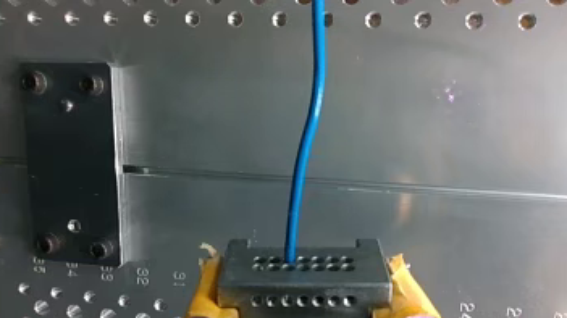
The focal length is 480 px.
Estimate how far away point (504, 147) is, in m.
0.204
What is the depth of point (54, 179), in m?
0.245
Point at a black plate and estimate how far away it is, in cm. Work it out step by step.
Location: (71, 162)
Endpoints: (64, 63), (80, 261)
Size in the image = √((80 − 64)² + (261 − 63)²) = 199 px
Actual size ≈ 9.8 cm
Depth = focal length × actual size ÷ size in the image = 480 × 9.8 ÷ 199 = 23.6 cm
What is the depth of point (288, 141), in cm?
22.1
